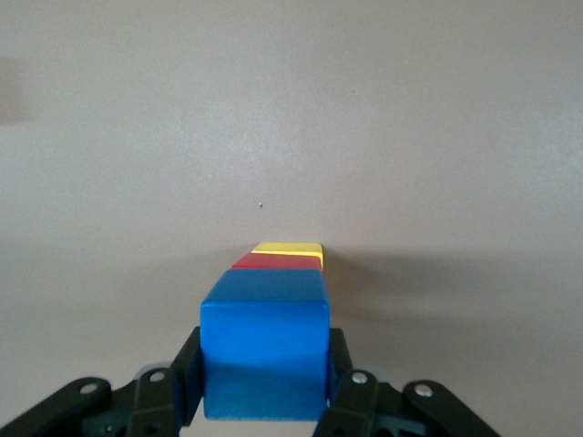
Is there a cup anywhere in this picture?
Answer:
No, there is no cup in view.
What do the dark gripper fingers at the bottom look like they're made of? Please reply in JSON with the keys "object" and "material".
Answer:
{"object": "gripper fingers", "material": "black plastic or painted metal, with metal screws"}
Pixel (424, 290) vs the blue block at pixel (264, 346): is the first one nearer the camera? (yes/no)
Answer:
no
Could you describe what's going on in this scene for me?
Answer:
A black two-fingered gripper is holding or closing around a blue block at the bottom of the view. Red and yellow pieces show just beyond the blue one, and behind them is a plain, pale grey surface with soft shadows.
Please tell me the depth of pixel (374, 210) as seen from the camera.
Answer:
around 27.9 cm
